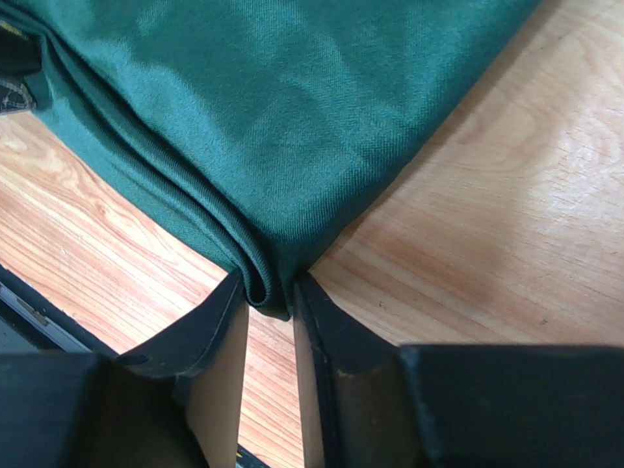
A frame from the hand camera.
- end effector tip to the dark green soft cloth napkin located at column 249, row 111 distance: 59 millimeters
